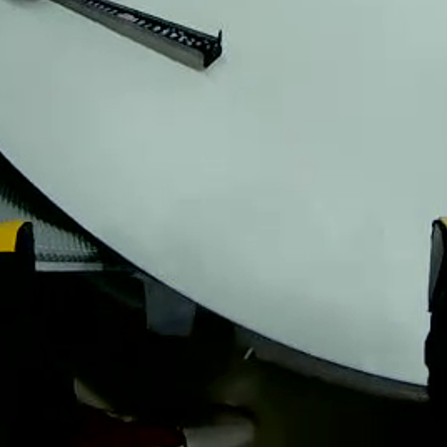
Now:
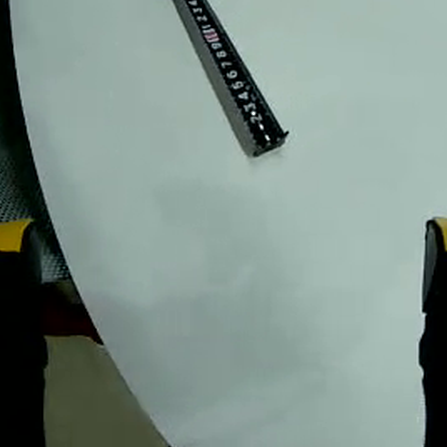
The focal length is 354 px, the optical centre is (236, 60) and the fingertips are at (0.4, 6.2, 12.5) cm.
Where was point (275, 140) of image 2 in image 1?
[214, 46]
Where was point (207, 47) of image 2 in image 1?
[126, 24]
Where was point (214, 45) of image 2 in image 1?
[132, 20]
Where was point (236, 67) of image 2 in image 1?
[157, 23]
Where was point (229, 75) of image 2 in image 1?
[154, 30]
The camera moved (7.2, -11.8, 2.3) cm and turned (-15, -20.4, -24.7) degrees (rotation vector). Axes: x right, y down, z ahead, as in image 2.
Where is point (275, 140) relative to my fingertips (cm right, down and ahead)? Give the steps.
In image 1: (214, 46)
Lens distortion: small
With the camera's turn undone = (214, 46) rotated by (15, 20.4, 24.7) degrees = (372, -31)
Shift in y = -31 - 140 = -171 px
Pixels from centre = -31 - 60 = -91 px
Depth = (focal length * move down - pixels from centre * move ahead) / shift = (354 * (-11.8) - (-91) * 2.3) / (-171) = (-4177.2 - (-209.3)) / (-171) = -3967.9 / (-171) = 23.2 cm
Right of the camera ~ 2.6 cm
Down from the camera ~ 5.4 cm
From the fingertips = (right, down, depth) - fingertips = (2.6, 5.4, 23.2) - (0.4, 6.2, 12.5) = (2.2, -0.8, 10.7) cm
Between the fingers? no
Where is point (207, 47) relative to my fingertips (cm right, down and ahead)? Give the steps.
In image 1: (126, 24)
Lens distortion: small
With the camera's turn undone = (126, 24) rotated by (15, 20.4, 24.7) degrees = (296, -88)
Shift in y = -88 - 47 = -135 px
Pixels from centre = -88 - 60 = -148 px
Depth = (focal length * move down - pixels from centre * move ahead) / shift = (354 * (-11.8) - (-148) * 2.3) / (-135) = (-4177.2 - (-340.4)) / (-135) = -3836.8 / (-135) = 28.4 cm
Right of the camera = (x - centre x) * depth / focal length = (207 - 236) * 28.4 / 354 = -2.3 cm
Down from the camera = (y - centre y) * depth / focal length = (47 - 60) * 28.4 / 354 = -1.0 cm
From the fingertips = (right, down, depth) - fingertips = (-2.3, -1.0, 28.4) - (0.4, 6.2, 12.5) = (-2.7, -7.2, 15.9) cm
Between the fingers? no
